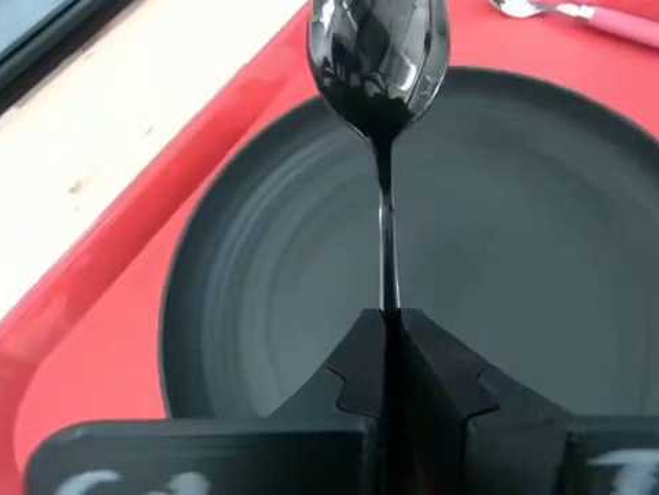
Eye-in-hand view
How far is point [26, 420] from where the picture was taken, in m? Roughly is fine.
I'd estimate 0.23 m.
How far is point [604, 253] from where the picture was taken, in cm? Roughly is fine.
Close to 21 cm.
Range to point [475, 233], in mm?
227 mm.
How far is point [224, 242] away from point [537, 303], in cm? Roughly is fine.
Roughly 16 cm.
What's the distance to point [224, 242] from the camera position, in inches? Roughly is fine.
Approximately 9 in.
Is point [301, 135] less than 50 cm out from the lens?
yes
